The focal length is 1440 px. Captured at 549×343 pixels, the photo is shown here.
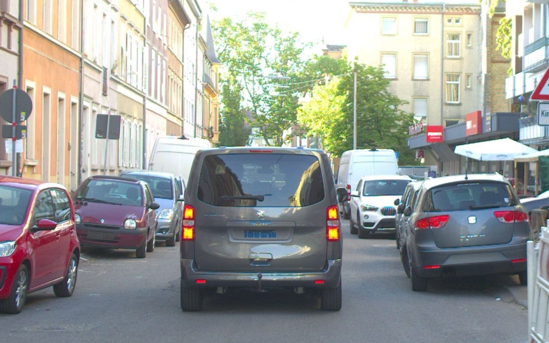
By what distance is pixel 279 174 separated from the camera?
1582 cm

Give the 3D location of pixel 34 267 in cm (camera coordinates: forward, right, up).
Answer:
(1647, -272, -108)

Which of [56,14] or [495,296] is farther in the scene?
[56,14]

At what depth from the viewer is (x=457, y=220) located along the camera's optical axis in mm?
19354

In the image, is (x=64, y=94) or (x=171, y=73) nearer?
(x=64, y=94)

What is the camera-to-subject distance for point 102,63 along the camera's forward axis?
1809 inches

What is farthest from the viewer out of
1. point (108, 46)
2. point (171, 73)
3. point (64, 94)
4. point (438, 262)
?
point (171, 73)

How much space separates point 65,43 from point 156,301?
71.8 feet

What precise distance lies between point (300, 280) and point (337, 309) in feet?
1.82

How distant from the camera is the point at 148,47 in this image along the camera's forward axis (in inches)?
2379

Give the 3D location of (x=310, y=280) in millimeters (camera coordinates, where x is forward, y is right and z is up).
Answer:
(15564, 384, -1170)

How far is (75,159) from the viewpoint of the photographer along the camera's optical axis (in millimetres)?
41517

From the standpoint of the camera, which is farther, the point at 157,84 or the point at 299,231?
the point at 157,84

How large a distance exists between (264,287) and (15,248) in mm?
2839

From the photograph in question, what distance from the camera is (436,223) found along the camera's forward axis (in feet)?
64.0

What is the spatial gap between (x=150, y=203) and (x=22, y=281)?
1210cm

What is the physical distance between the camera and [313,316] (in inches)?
639

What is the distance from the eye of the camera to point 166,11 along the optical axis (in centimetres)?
6974

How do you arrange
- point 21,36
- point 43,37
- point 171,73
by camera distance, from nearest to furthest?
point 21,36
point 43,37
point 171,73

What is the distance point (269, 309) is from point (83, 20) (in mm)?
26834

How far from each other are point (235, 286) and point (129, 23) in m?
39.6

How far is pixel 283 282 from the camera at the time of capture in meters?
15.5

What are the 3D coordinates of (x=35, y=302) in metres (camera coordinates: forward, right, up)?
(16.36, -2.69, -1.47)
